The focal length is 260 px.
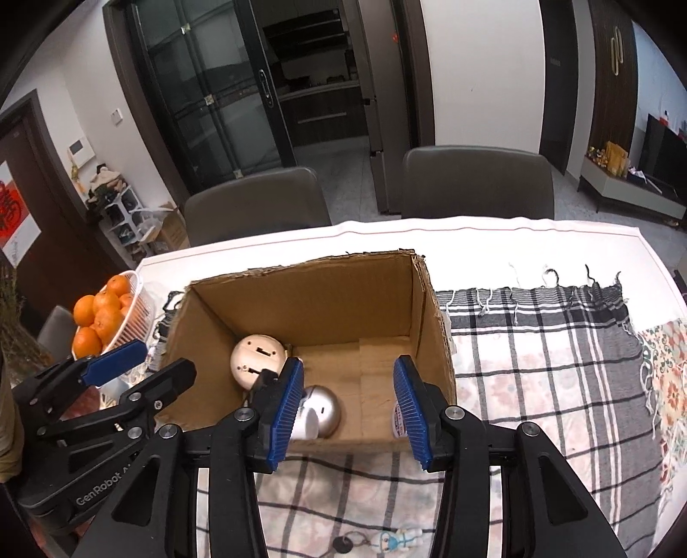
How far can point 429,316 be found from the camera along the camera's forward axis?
0.201 metres

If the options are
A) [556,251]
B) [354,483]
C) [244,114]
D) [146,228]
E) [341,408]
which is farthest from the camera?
[146,228]

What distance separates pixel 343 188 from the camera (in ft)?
6.722

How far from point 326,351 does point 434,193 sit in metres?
0.388

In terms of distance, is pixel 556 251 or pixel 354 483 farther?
pixel 556 251

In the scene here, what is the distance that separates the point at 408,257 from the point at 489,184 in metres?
0.409

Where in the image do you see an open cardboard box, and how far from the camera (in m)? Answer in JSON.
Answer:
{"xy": [308, 301], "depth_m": 0.266}

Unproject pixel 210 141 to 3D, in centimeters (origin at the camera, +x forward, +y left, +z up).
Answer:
(118.8, 79.1, 88.7)

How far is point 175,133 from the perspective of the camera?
1106 millimetres

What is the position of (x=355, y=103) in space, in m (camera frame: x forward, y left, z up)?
(2.405, -0.088, 2.156)

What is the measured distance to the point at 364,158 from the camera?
7.877 ft

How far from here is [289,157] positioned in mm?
1270

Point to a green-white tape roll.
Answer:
[397, 419]

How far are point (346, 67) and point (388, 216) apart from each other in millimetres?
2300

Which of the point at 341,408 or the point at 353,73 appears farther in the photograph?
the point at 353,73

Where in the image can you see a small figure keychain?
[397,539]

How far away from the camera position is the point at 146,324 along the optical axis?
16.42 inches

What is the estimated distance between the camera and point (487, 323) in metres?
0.322

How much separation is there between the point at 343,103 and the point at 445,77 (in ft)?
6.847

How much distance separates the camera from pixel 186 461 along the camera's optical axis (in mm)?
59

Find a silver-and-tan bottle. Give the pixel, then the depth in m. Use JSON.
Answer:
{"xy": [322, 405], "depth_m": 0.265}
